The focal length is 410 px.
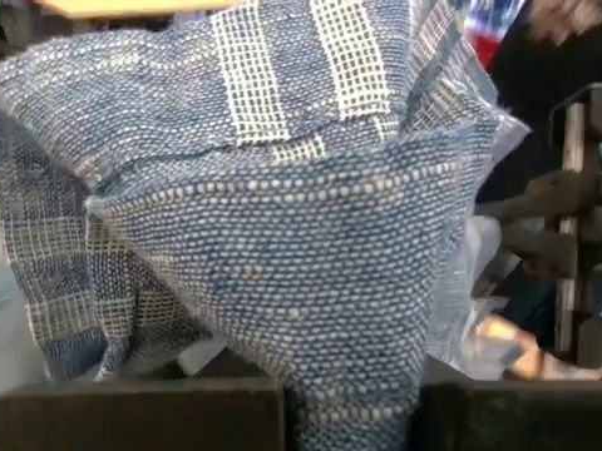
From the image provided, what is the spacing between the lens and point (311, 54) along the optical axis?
2.78 inches

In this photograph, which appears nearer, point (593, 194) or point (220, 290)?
point (220, 290)

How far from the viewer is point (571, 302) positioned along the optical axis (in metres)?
0.297

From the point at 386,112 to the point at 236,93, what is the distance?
0.026 m

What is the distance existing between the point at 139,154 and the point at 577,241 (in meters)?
0.314

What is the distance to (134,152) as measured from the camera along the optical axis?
0.211 ft

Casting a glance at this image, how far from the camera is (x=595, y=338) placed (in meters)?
0.289

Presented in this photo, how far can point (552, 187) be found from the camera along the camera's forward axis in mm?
307

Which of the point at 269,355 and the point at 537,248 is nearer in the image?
the point at 269,355

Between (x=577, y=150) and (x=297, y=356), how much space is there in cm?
34.2

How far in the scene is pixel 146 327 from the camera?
0.302 feet

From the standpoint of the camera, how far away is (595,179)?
0.971 ft

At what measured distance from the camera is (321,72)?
69 mm

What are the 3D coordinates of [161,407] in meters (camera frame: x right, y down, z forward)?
(-0.012, 0.016, 0.034)

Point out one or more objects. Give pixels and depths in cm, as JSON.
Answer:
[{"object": "shirt", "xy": [276, 251], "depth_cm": 5.7}]

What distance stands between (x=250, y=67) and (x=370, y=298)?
0.147 feet

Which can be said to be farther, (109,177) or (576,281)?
(576,281)

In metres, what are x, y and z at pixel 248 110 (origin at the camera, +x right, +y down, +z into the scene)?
(-0.009, -0.019, 0.069)
